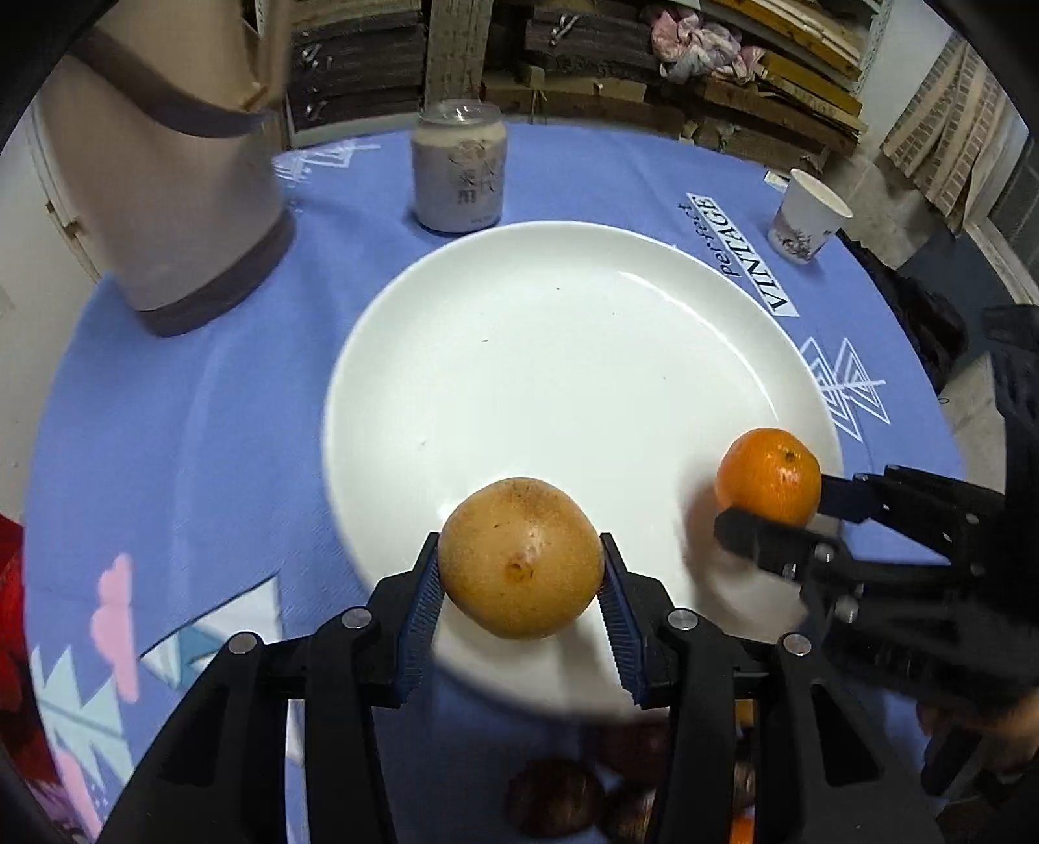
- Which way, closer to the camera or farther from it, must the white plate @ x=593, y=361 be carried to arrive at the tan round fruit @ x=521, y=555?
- closer
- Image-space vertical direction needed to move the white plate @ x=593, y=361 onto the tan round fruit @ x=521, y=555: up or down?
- down
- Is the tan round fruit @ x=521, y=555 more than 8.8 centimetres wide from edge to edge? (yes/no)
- no
